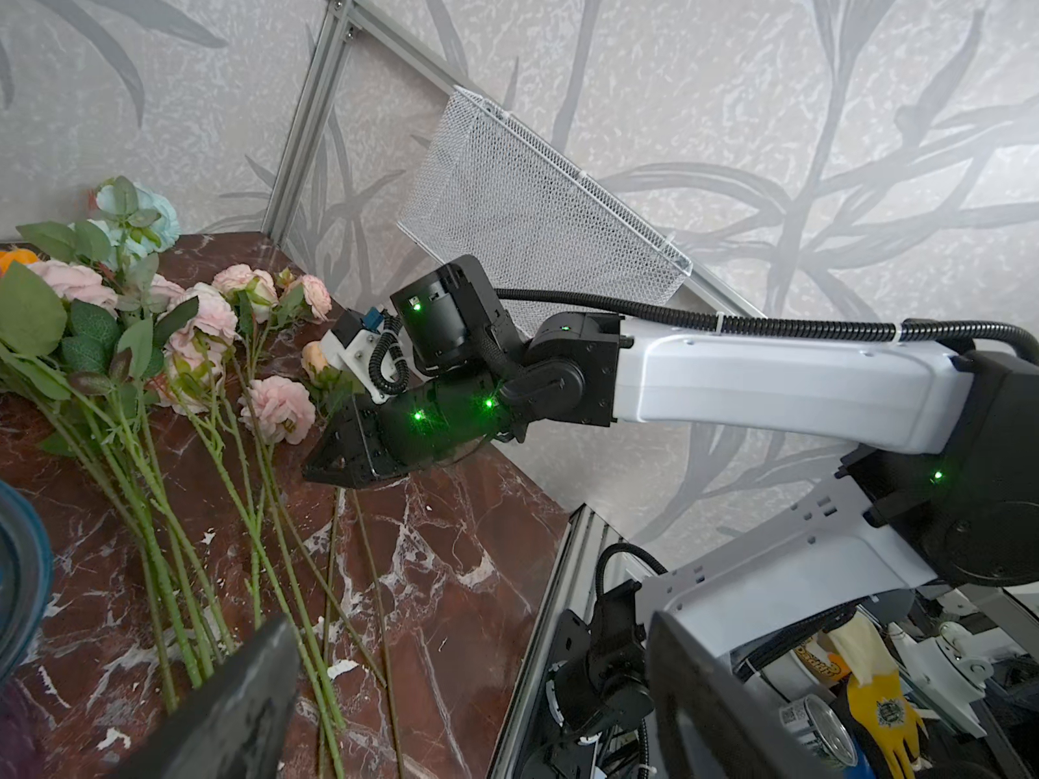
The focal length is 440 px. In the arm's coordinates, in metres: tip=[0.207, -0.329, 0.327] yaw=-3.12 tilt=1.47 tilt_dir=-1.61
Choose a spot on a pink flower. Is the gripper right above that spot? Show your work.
Pink flower: pixel (275, 401)
Spot straight below the gripper: below the picture
Error right in the picture ≈ -0.088 m
Error up in the picture ≈ 0.344 m
Picture right, in the arm's axes = (cos(yaw), sin(yaw)) = (cos(-3.12), sin(-3.12)) = (-1.000, -0.022)
Picture up, in the arm's axes = (-sin(yaw), cos(yaw)) = (0.022, -1.000)
Move = error right · picture right + error up · picture up = -0.088 · (-1.000, -0.022) + 0.344 · (0.022, -1.000) = (0.096, -0.342) m
Goal = tip + move = (0.207, -0.329) + (0.096, -0.342) = (0.303, -0.671) m
Distance to move = √(0.096² + (-0.342)²) = 0.355 m
Lined up (within 0.02 m)? 0.355 ≥ 0.02, so no
